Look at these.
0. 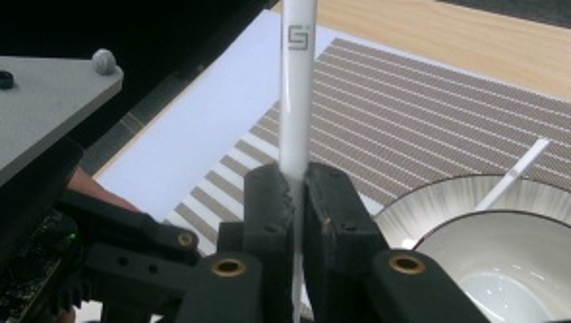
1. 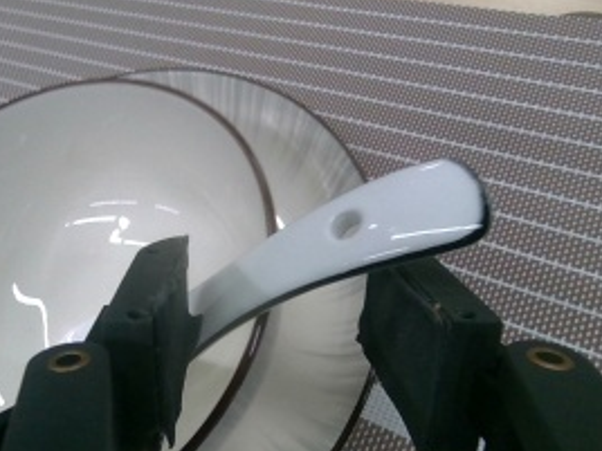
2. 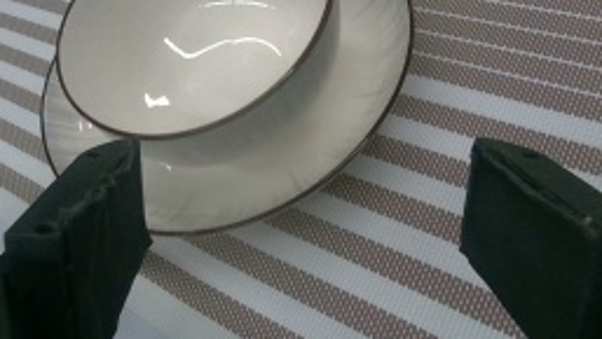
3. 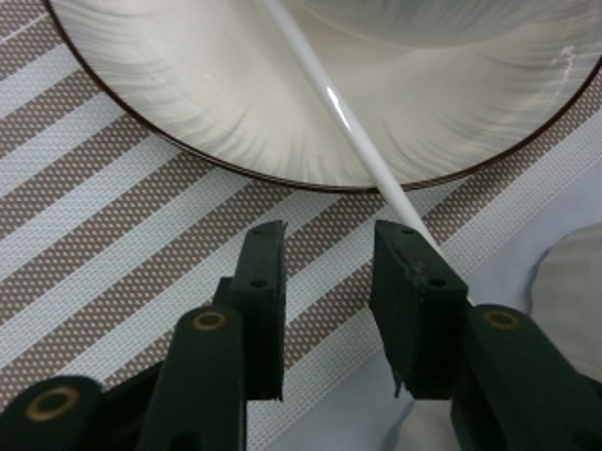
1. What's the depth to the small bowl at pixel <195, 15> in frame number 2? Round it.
Looks like 24 cm.
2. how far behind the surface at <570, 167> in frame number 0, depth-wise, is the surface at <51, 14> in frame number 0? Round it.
By about 81 cm.
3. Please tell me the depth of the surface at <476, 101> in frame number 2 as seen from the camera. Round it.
22 cm from the camera.
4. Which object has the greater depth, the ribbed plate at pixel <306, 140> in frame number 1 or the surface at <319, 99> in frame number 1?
The surface at <319, 99> in frame number 1 is further away.
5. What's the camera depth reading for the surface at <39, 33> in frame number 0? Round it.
The depth is 115 cm.
